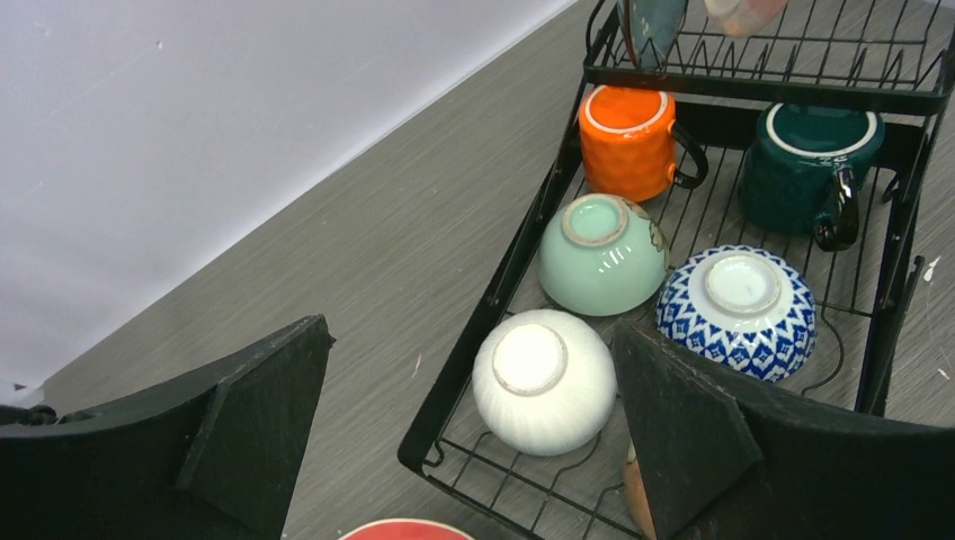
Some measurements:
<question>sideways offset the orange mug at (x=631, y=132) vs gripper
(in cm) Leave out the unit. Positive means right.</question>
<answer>13.4</answer>
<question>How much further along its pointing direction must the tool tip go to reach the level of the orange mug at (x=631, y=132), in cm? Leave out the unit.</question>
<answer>26.9</answer>
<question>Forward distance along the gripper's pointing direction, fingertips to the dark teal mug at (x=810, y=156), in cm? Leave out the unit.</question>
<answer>20.2</answer>
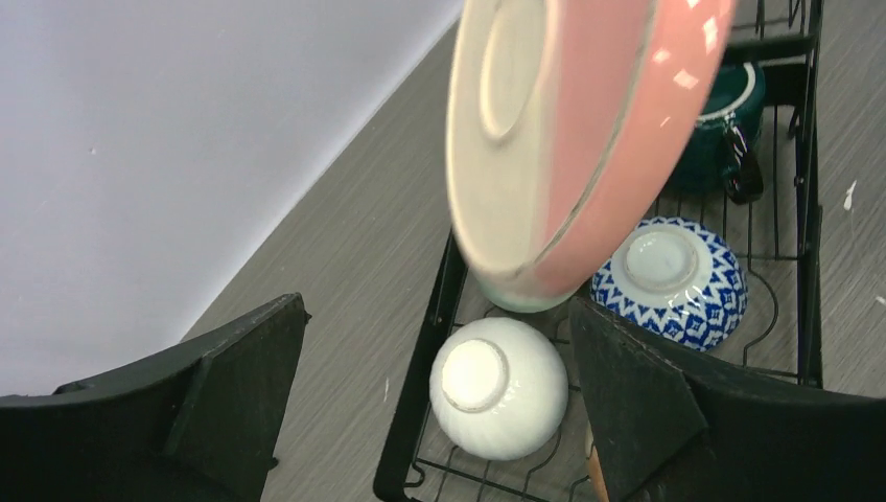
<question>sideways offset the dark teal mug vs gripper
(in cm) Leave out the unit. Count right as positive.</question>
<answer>22.1</answer>
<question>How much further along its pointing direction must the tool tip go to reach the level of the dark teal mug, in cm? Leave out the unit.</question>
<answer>19.5</answer>
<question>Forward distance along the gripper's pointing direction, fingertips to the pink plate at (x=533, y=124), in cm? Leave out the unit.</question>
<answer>7.1</answer>
